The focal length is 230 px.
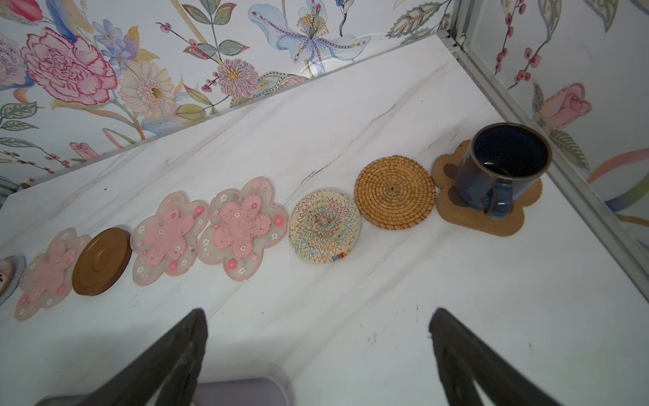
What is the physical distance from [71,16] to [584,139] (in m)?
0.80

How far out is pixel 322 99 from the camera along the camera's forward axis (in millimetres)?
444

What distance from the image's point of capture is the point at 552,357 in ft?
0.68

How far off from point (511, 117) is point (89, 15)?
0.72 metres

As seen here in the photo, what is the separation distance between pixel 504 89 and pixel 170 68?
639 millimetres

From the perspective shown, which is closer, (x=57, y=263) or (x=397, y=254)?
(x=397, y=254)

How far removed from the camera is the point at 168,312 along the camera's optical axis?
33.0 cm

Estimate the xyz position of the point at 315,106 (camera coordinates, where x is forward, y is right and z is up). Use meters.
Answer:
(0.441, 0.000, 0.155)

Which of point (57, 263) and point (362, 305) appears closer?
point (362, 305)

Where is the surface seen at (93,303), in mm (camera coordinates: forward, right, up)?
(371, -365, -172)

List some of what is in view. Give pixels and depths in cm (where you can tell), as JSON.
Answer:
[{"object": "bare marble tabletop", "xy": [386, 316], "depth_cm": 25.7}, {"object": "brown paw coaster", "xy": [484, 217]}, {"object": "small navy mug", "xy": [505, 165], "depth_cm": 25.3}]

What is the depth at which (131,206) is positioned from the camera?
45.2 cm

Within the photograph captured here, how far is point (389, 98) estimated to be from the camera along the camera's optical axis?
0.40m

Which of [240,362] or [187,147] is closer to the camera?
[240,362]

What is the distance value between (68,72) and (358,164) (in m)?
0.58

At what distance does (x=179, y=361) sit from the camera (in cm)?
7.7

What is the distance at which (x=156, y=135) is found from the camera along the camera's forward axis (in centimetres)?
57.4

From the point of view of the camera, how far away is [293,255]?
0.32 m
